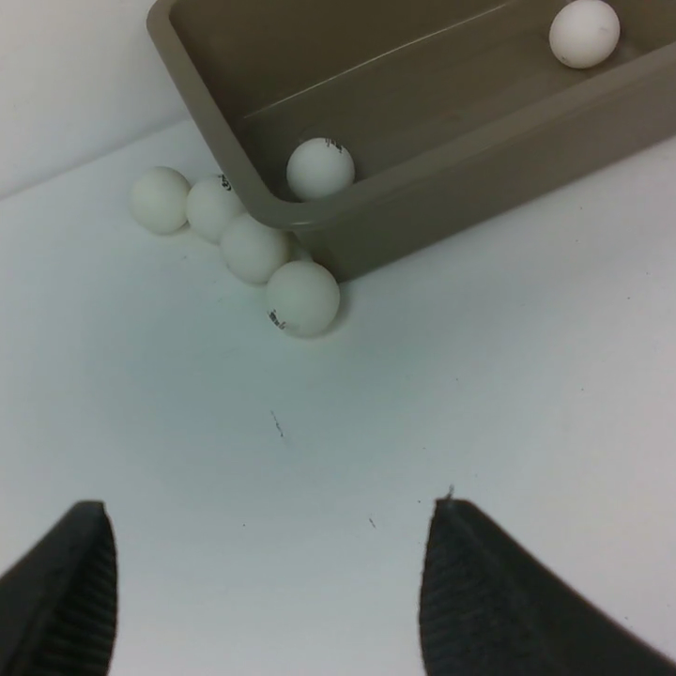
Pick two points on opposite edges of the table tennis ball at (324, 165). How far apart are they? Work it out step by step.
True size ≈ 3.7 cm
Edges: (287, 178), (351, 157)
Apparent size = √((351 - 287)² + (178 - 157)²) = 67 px
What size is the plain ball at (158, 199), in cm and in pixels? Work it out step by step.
True size ≈ 3.9 cm
Edges: (155, 232), (163, 167)
Apparent size = √((163 - 155)² + (232 - 167)²) = 65 px
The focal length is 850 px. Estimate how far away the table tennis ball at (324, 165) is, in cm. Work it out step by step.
Distance from the camera = focal length × true size / apparent size = 850 × 3.7 / 67 = 46.9 cm
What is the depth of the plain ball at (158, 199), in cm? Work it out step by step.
Distance from the camera = focal length × true size / apparent size = 850 × 3.9 / 65 = 51.0 cm
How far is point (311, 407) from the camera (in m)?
0.426
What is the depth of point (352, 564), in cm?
37.4
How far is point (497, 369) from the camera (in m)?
0.418
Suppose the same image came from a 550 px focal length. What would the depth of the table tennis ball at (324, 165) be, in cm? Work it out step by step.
Distance from the camera = focal length × true size / apparent size = 550 × 3.7 / 67 = 30.4 cm
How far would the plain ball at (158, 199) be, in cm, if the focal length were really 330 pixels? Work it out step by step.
Distance from the camera = focal length × true size / apparent size = 330 × 3.9 / 65 = 19.8 cm
